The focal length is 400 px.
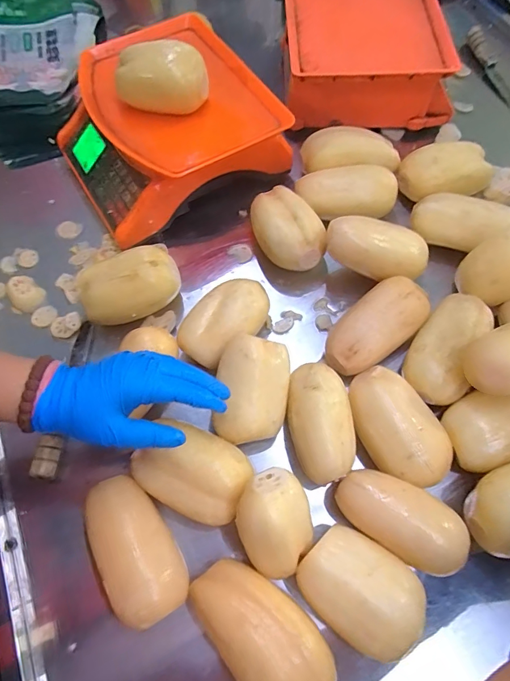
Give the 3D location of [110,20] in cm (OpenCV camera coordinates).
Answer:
(-33.8, -74.8, 92.9)

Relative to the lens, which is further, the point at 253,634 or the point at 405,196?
the point at 405,196

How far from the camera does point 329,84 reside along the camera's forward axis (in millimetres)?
580

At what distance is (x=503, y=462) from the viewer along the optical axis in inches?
16.35

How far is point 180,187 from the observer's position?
0.529m

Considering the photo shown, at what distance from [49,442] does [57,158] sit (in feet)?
1.511

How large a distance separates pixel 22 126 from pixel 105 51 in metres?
0.194

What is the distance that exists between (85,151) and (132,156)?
0.144m

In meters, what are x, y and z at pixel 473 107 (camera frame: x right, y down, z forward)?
(0.387, -0.413, 0.705)

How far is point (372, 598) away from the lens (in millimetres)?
354

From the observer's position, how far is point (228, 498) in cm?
39.2

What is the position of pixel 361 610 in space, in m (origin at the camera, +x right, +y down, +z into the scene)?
(0.092, 0.233, 0.353)

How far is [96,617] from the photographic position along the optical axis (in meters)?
0.514

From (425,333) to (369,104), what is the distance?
1.281 feet

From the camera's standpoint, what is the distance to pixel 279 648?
345mm

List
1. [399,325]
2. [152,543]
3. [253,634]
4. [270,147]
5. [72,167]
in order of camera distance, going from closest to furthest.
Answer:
1. [253,634]
2. [152,543]
3. [399,325]
4. [270,147]
5. [72,167]

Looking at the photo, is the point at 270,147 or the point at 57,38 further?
the point at 57,38

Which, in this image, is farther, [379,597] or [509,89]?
[509,89]

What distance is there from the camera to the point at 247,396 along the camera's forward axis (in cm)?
41.6

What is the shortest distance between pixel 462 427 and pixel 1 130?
795 millimetres

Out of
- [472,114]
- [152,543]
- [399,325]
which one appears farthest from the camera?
[472,114]

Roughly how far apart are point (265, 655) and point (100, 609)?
0.281 metres

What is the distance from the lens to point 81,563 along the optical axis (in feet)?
1.761
